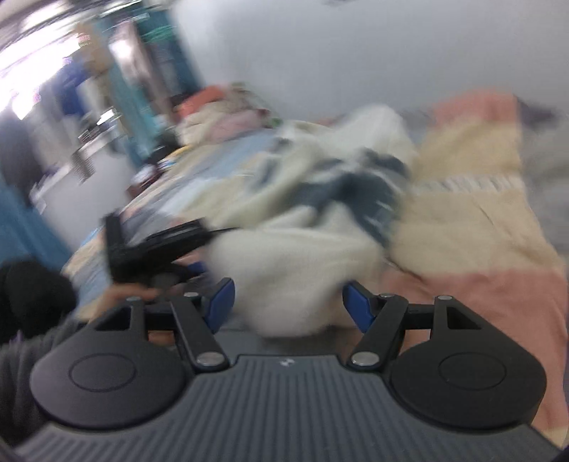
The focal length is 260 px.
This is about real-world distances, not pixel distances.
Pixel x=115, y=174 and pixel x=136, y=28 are one hundred thirty-seven centimetres apart.
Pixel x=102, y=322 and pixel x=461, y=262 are twenty-nine centimetres apart.
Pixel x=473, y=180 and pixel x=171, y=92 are one hundred ninety centimetres apart.
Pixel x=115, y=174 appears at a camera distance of two hundred seven centimetres.
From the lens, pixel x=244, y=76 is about one hundred eighty-two centimetres away.
